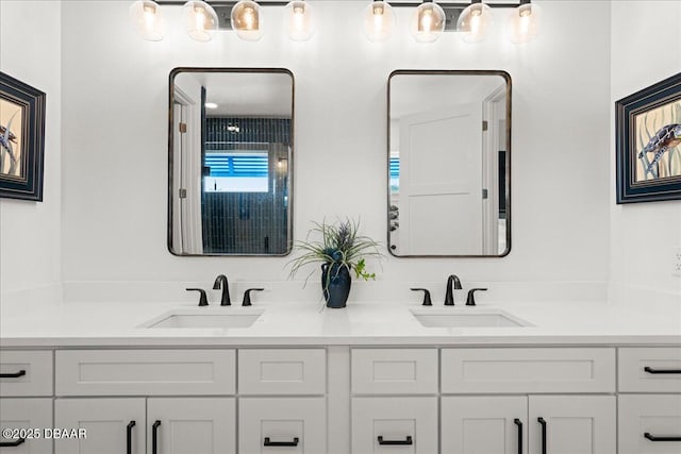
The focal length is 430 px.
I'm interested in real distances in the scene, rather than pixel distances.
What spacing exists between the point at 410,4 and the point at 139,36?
4.04 feet

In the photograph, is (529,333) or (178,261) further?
(178,261)

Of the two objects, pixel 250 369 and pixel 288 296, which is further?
pixel 288 296

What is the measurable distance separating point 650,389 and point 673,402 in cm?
8

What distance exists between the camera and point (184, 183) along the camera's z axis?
1.93m

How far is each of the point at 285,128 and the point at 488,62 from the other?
974 millimetres

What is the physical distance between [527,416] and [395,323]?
497 millimetres

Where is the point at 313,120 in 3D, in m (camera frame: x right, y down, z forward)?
(-0.12, -0.48, 1.95)

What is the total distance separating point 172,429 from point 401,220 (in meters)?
1.20

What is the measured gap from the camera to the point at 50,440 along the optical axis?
1.33 meters

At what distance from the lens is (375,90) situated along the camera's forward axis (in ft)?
6.40

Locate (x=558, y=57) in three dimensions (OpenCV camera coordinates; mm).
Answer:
(996, -774, 1972)

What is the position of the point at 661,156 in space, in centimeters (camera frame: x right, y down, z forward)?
(122, -27, 164)

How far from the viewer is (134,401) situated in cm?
134

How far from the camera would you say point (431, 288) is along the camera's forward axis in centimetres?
195

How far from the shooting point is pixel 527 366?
4.46ft

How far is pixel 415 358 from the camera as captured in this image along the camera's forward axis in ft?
4.46

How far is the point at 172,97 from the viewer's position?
76.0 inches

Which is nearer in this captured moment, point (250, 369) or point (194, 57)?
point (250, 369)

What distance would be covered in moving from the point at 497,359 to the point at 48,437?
4.64 feet

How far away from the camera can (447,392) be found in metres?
1.36
